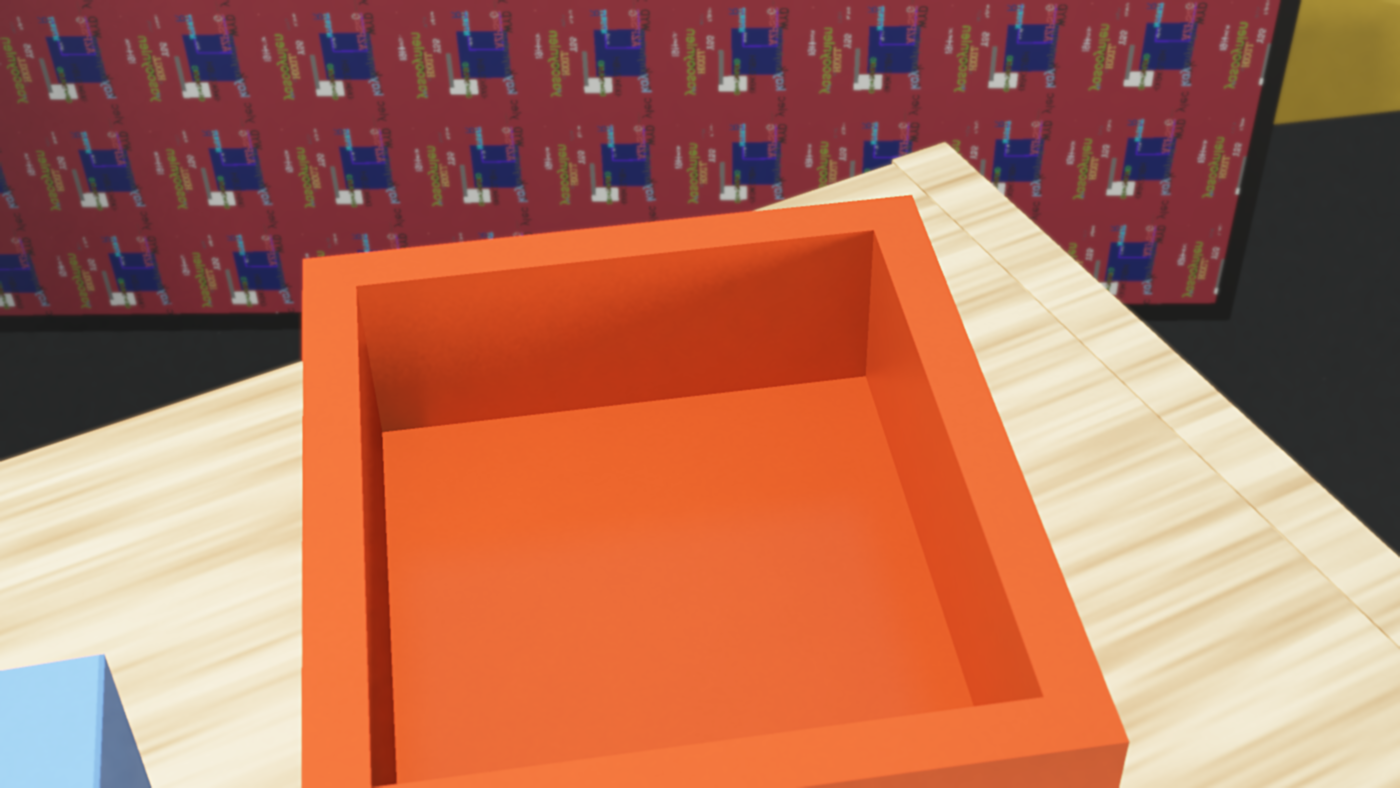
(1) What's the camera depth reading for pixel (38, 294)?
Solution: That's 0.875 meters.
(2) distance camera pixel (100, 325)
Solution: It's roughly 0.888 meters from the lens.
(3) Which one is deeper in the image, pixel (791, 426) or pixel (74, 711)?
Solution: Probably pixel (791, 426).
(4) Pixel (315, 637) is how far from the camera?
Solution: 0.203 meters from the camera.
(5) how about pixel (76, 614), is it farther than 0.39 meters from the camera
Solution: no
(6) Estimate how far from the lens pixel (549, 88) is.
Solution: About 0.797 meters from the camera.
